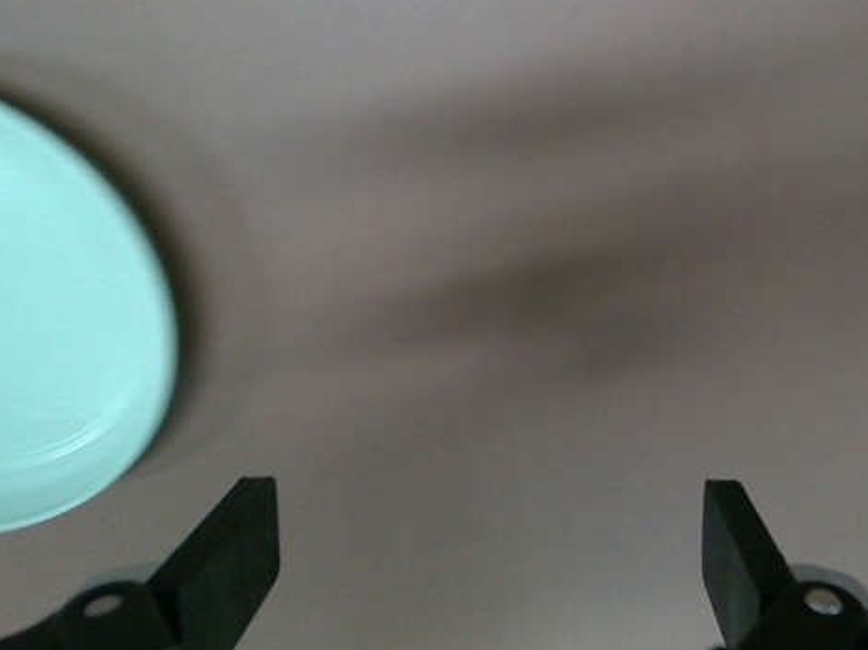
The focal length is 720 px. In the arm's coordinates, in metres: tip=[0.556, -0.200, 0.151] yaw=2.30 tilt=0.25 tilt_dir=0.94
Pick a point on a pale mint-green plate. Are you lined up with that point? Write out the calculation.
Pale mint-green plate: pixel (54, 298)
Going straight down, the gripper lands at: (494, 250)
Error right in the image ≈ -0.185 m
Error up in the image ≈ -0.012 m
Image right, in the arm's axes = (cos(yaw), sin(yaw)) = (cos(2.30), sin(2.30)) = (-0.666, 0.746)
Image up, in the arm's axes = (-sin(yaw), cos(yaw)) = (-0.746, -0.666)
Move = error right × image right + error up × image up = -0.185 × (-0.666, 0.746) + (-0.012) × (-0.746, -0.666) = (0.132, -0.130) m
New position = tip + move = (0.556, -0.200) + (0.132, -0.130) = (0.688, -0.330) m
Distance to move = √(0.132² + (-0.130)²) = 0.185 m
Lined up (within 0.02 m)? 0.185 ≥ 0.02, so no
